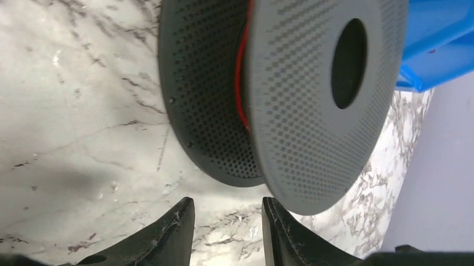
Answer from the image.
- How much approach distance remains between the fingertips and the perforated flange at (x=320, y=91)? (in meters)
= 0.053
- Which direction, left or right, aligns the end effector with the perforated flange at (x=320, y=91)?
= right
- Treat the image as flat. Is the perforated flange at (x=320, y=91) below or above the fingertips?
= above
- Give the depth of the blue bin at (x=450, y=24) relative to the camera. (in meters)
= 0.237
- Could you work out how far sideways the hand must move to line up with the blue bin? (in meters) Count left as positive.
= -0.176
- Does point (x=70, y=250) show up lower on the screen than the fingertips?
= yes
